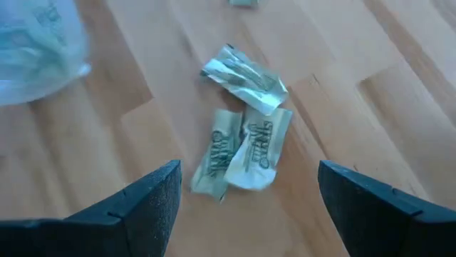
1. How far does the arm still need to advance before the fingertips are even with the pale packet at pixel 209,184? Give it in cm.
4.1 centimetres
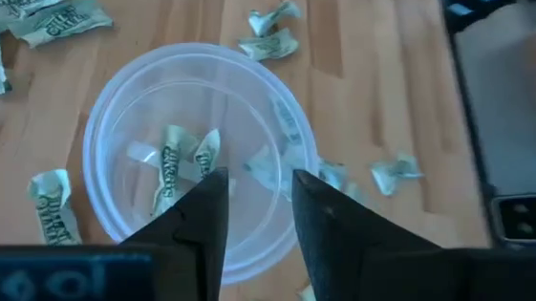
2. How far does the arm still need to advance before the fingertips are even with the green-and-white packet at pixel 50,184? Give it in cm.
6.1 centimetres
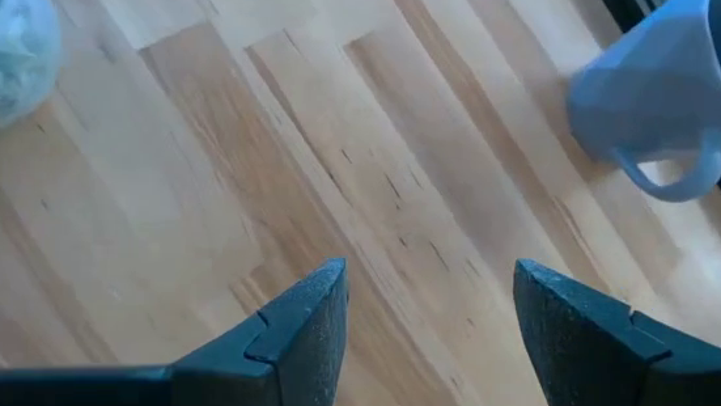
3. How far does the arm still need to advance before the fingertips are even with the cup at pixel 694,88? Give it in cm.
9.6 centimetres
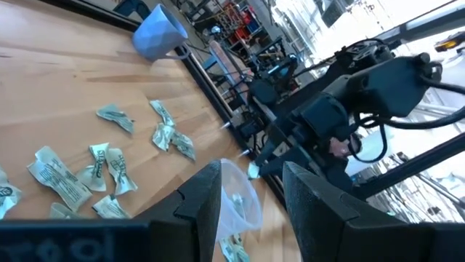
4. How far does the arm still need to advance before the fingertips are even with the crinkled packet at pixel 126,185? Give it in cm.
14.3 centimetres
